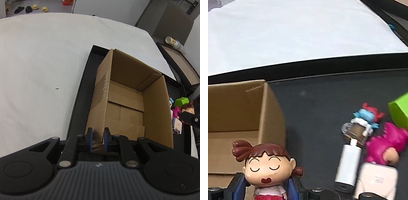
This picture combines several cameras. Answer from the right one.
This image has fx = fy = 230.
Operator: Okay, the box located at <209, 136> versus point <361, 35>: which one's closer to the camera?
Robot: the box located at <209, 136>
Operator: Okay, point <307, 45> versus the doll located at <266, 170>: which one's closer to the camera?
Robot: the doll located at <266, 170>
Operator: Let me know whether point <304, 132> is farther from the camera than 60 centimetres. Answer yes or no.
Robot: no
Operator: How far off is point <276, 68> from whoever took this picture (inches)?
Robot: 14.5 inches
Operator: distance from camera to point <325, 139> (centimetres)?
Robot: 31.1 centimetres
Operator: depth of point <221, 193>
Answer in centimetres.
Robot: 9.6 centimetres
